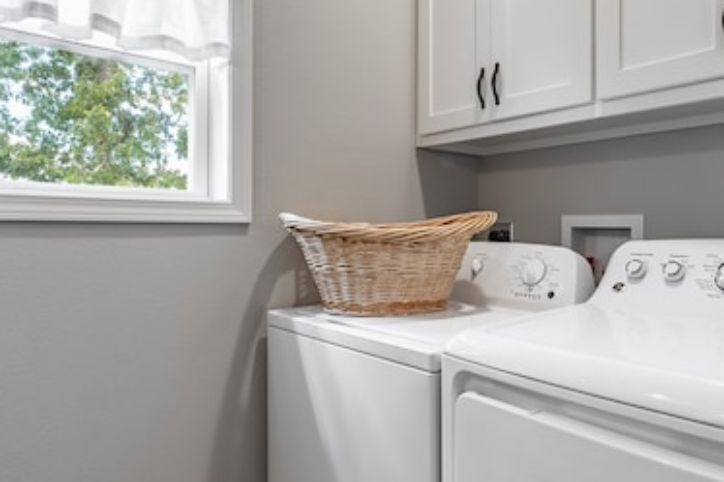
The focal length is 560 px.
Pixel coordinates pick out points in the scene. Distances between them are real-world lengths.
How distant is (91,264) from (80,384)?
11.4 inches

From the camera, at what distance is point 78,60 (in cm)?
153

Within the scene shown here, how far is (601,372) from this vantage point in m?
0.78

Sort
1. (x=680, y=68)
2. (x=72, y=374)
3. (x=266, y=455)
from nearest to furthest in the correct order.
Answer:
(x=680, y=68) → (x=72, y=374) → (x=266, y=455)

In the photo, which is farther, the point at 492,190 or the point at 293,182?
the point at 492,190

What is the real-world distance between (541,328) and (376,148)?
104 centimetres

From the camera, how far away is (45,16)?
4.51 feet

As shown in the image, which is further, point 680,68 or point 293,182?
point 293,182

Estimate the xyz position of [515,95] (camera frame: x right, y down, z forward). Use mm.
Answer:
(468, -436, 1607)

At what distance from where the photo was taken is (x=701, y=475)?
65cm

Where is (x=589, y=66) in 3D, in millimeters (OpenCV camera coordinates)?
(614, -468, 1409)

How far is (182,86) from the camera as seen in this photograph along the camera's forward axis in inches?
66.5

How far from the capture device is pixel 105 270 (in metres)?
1.47

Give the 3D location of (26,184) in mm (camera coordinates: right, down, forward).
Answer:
(-775, -135, 1439)

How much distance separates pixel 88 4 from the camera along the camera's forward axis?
144cm

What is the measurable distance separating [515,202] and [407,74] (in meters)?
0.61

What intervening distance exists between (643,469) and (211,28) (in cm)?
148

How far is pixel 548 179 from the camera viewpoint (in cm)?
188

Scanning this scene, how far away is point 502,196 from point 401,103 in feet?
1.70

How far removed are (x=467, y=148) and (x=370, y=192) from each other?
431 millimetres

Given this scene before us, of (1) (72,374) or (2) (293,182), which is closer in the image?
(1) (72,374)

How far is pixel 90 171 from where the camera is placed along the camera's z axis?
1.55 m

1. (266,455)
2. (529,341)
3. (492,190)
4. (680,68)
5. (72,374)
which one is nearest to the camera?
(529,341)
